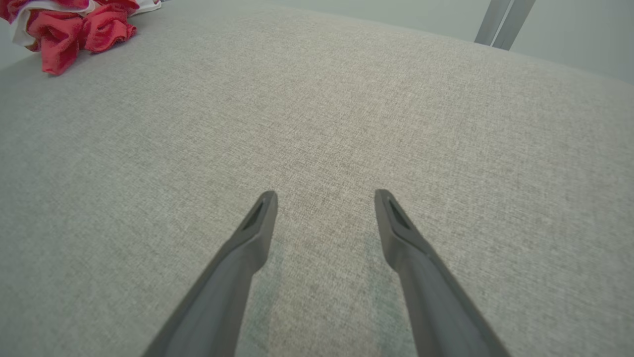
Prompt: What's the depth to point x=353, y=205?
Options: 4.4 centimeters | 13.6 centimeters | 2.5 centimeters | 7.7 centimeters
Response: 13.6 centimeters

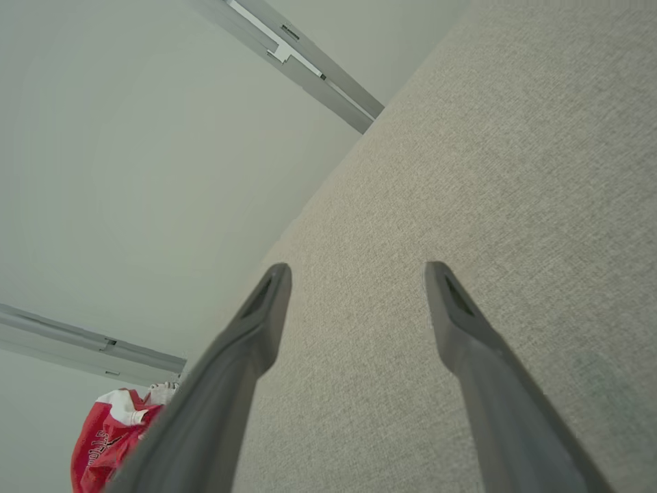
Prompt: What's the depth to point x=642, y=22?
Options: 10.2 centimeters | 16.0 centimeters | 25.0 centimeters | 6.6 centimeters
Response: 16.0 centimeters

